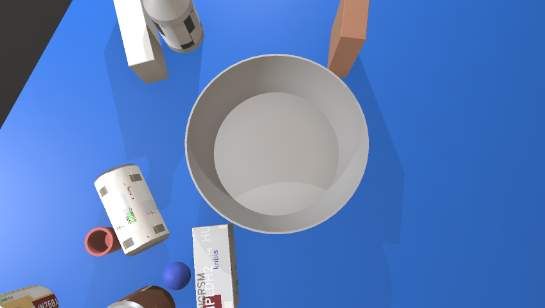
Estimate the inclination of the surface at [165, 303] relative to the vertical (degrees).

0 degrees

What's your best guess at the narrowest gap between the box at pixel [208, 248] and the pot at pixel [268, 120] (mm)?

10 mm

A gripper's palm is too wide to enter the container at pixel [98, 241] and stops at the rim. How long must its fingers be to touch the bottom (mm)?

50 mm

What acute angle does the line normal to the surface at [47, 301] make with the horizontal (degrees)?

0 degrees

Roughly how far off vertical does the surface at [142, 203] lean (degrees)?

44 degrees

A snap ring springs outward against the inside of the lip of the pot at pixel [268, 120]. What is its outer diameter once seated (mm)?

241 mm

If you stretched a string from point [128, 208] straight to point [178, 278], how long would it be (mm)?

122 mm

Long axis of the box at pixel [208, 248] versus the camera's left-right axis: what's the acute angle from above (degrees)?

84 degrees

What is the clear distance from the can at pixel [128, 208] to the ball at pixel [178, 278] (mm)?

35 mm

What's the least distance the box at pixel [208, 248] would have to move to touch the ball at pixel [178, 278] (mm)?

17 mm

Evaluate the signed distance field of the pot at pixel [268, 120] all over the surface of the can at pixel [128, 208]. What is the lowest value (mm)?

82 mm

